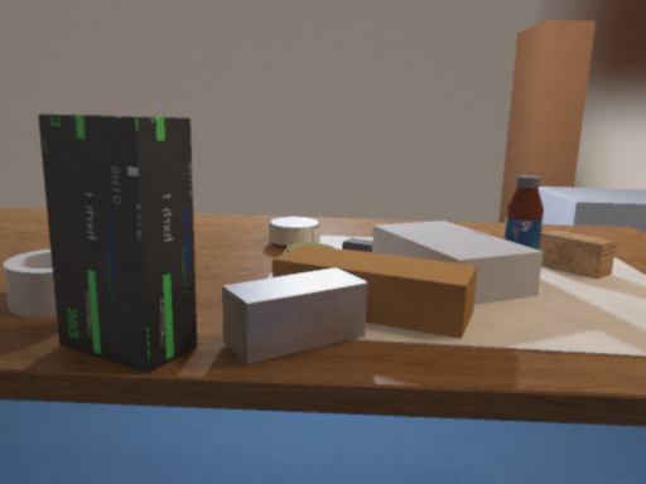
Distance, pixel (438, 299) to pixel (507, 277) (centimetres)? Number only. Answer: 15.0
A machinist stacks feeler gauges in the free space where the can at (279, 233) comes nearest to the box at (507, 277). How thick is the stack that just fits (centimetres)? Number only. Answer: 12.1
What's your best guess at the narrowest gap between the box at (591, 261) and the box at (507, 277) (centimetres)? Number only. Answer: 10.6
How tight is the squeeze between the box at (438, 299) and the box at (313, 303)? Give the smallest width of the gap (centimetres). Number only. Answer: 0.6
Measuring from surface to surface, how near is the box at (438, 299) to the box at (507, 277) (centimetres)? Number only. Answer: 0.9
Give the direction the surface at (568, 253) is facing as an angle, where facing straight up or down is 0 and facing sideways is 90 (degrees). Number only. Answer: 90
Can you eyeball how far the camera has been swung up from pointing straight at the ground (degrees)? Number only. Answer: 77
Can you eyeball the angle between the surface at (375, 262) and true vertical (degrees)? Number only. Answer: 90
